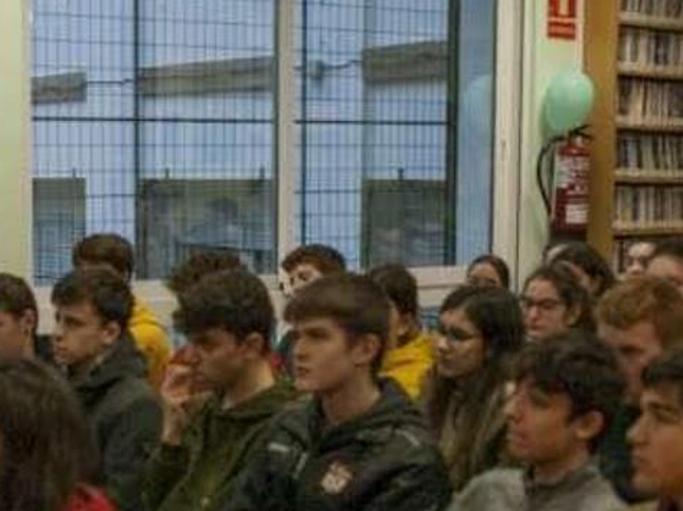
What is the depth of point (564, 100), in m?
6.754
